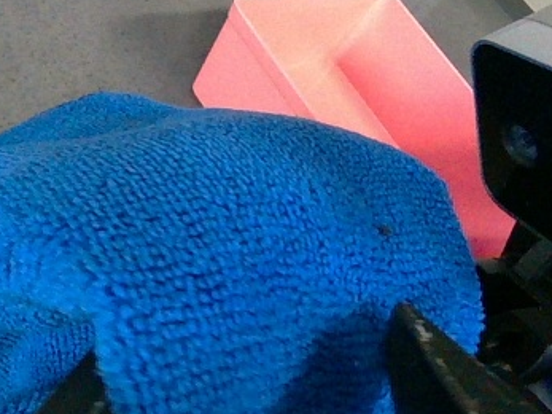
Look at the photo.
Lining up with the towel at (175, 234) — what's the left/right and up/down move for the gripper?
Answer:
Roughly 1.3 cm to the left and 2.2 cm up.
